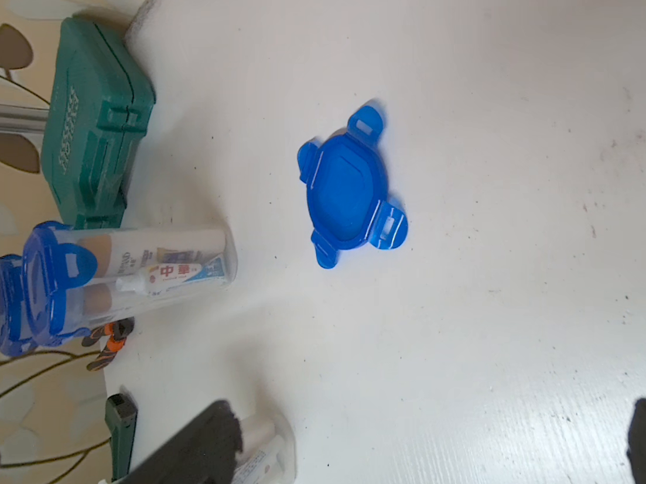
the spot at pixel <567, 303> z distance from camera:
0.20 m.
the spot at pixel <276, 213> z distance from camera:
0.39 m.
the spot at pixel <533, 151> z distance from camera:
0.21 m.
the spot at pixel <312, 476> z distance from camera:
0.39 m.
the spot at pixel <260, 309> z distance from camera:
0.42 m.
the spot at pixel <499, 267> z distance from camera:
0.23 m.
